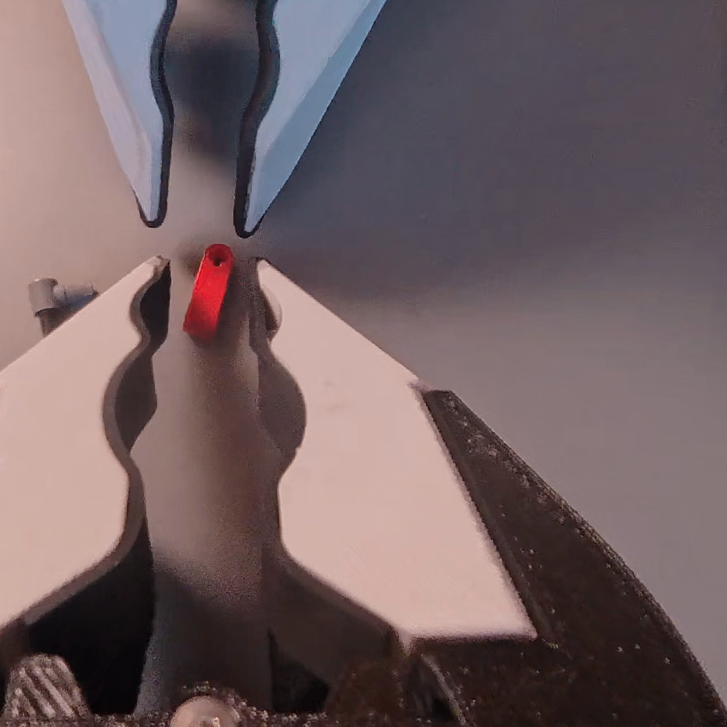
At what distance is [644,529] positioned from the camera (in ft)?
0.575

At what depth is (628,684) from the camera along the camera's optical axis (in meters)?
0.069

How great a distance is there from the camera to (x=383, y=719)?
0.196ft

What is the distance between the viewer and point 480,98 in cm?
19.3

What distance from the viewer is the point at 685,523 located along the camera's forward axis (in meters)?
0.178

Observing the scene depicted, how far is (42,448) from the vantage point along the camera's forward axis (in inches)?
3.09

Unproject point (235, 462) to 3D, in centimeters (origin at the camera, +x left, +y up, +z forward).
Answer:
(3.3, -2.4, 15.1)

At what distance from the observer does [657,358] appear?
18.7 cm

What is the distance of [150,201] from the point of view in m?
0.140

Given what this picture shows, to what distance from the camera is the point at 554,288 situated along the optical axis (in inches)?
7.27
